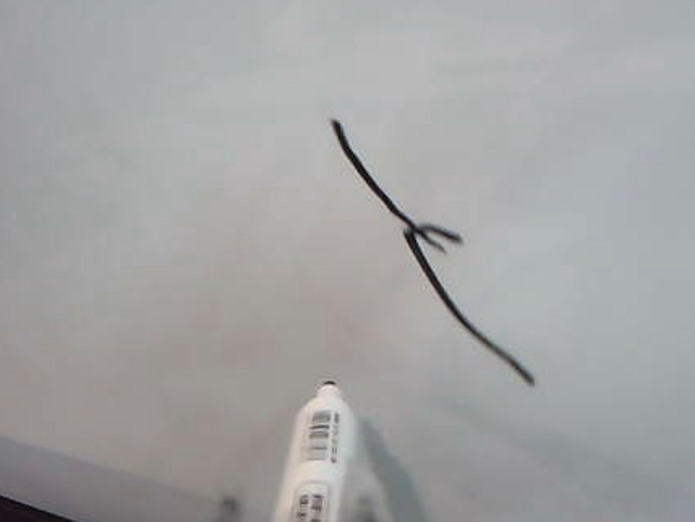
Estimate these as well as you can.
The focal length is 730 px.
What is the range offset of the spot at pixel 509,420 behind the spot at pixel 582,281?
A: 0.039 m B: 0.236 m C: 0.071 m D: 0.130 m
A
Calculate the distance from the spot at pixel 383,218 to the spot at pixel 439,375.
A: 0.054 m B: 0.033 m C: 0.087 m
A
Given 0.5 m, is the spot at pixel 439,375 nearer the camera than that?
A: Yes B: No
A
